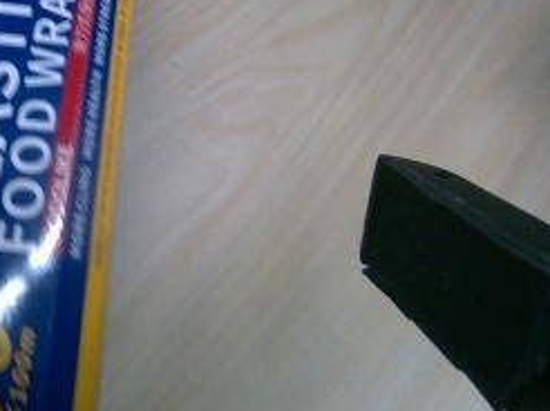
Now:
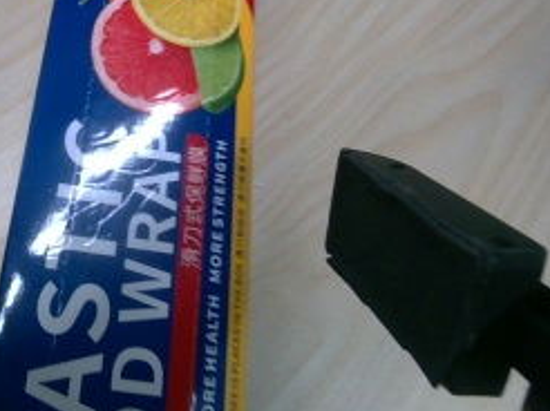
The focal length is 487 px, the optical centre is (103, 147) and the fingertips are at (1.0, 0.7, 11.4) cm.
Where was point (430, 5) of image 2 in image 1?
out of view
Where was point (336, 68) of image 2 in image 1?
out of view
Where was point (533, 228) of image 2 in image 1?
[411, 98]
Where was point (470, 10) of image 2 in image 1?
out of view
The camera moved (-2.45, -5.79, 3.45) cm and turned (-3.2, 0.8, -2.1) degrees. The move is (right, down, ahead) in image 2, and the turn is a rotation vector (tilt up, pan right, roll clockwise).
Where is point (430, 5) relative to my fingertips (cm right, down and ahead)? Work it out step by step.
In image 1: out of view, so can't triangulate
Depth ≈ 20.4 cm
Right of the camera ≈ 13.9 cm
Down from the camera ≈ -6.0 cm
From the fingertips = (right, down, depth) - fingertips = (13.9, -6.0, 20.4) - (1.0, 0.7, 11.4) = (12.9, -6.7, 9.0) cm
Between the fingers? no
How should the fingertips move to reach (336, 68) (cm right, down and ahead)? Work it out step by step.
In image 1: out of view, so can't triangulate
Depth ≈ 18.6 cm
Right of the camera = (x - centre x) * depth / focal length = (336 - 103) * 18.6 / 487 = 8.9 cm
Down from the camera = (y - centre y) * depth / focal length = (68 - 147) * 18.6 / 487 = -3.0 cm
From the fingertips = (right, down, depth) - fingertips = (8.9, -3.0, 18.6) - (1.0, 0.7, 11.4) = (7.9, -3.7, 7.2) cm
Between the fingers? no
